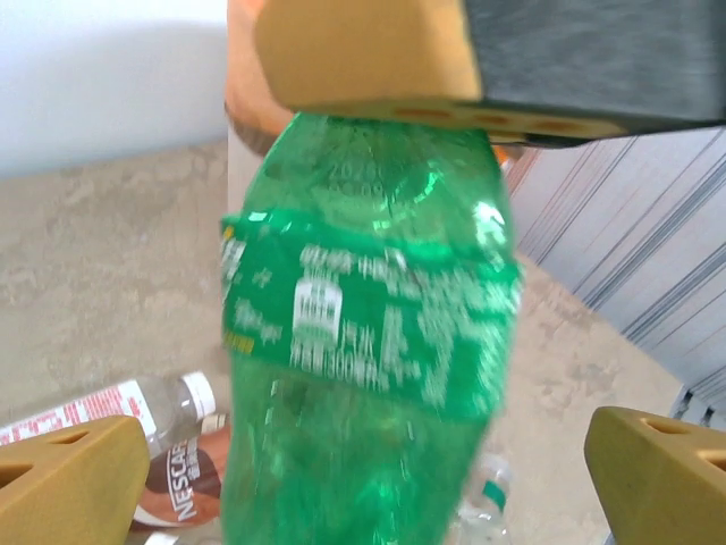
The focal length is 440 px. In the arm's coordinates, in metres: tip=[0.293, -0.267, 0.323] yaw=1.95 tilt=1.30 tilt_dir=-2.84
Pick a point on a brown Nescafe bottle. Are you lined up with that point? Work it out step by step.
Brown Nescafe bottle: at (169, 483)
Spot straight below the gripper: (362, 431)
Gap right in the image ≈ -0.064 m
Gap up in the image ≈ 0.073 m, after correcting for the viewing angle (in raw pixels, the point is below the landing spot)
Image right, in the arm's axes = (cos(yaw), sin(yaw)) = (cos(1.95), sin(1.95)) = (-0.370, 0.929)
Image up, in the arm's axes = (-sin(yaw), cos(yaw)) = (-0.929, -0.370)
Move = gap right · image right + gap up · image up = -0.064 · (-0.370, 0.929) + 0.073 · (-0.929, -0.370) = (-0.044, -0.086) m
New position = tip + move = (0.293, -0.267) + (-0.044, -0.086) = (0.249, -0.353) m
Distance to move = √((-0.044)² + (-0.086)²) = 0.097 m
Lined up (within 0.02 m)? 0.097 ≥ 0.02, so no
